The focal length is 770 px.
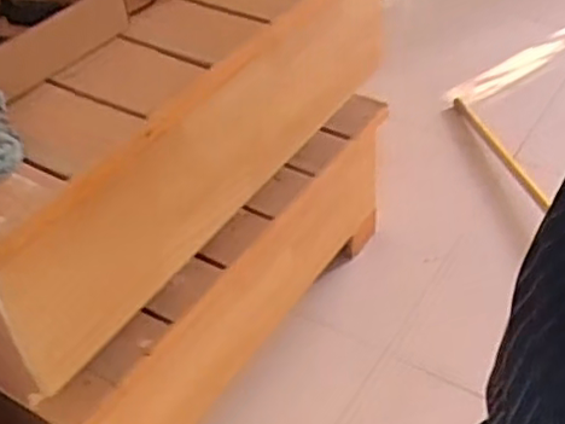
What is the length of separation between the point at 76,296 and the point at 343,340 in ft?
2.38

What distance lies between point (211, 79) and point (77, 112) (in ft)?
0.64

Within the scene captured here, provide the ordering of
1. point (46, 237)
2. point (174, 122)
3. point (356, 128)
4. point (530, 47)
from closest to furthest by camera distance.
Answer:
point (46, 237) < point (174, 122) < point (356, 128) < point (530, 47)

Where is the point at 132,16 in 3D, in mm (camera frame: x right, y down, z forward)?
(-229, -299, 1198)

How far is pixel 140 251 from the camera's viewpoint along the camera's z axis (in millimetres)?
1185

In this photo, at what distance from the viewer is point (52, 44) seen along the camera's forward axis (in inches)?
43.48

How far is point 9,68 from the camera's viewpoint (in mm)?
1097

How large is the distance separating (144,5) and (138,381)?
591 millimetres

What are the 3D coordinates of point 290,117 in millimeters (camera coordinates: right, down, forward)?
(15, -176, 1439)

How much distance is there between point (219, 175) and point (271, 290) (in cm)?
32.6

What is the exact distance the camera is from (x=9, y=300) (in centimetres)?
98.7

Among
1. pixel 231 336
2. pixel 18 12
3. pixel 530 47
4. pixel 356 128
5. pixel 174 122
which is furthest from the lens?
pixel 530 47

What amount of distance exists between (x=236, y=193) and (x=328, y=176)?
245 millimetres

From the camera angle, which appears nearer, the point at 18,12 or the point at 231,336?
the point at 18,12

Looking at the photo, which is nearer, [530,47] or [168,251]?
[168,251]

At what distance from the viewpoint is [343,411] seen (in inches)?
62.68

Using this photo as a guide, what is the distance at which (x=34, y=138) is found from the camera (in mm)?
1032

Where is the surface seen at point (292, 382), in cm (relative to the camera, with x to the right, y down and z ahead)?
(2.2, 35.1, 158.7)

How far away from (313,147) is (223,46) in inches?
14.22

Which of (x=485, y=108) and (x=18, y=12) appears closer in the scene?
(x=18, y=12)

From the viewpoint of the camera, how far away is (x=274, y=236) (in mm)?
1439

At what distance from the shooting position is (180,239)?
1269 mm

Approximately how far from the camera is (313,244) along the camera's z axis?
1597mm
